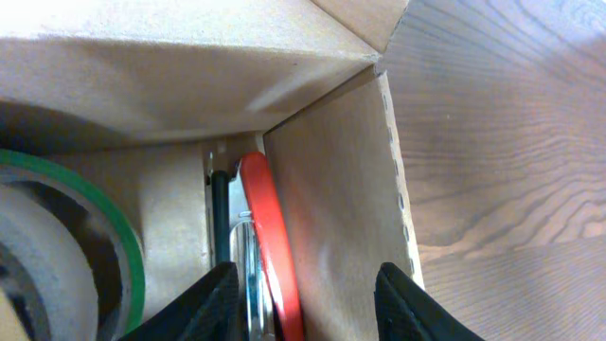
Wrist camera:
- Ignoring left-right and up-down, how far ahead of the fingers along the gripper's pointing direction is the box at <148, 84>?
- 0.015 m
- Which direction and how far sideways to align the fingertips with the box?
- left by 0.042 m
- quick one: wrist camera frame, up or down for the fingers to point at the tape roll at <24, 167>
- up
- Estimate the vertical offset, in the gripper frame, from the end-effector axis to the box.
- up by 0.057 m
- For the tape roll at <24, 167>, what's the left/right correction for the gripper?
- left by 0.077 m
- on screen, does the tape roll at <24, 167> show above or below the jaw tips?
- above
